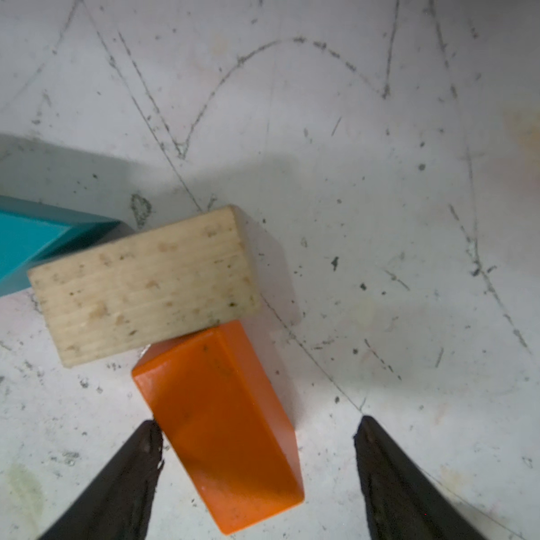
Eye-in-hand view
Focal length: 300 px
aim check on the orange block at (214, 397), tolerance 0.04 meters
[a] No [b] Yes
[b] Yes
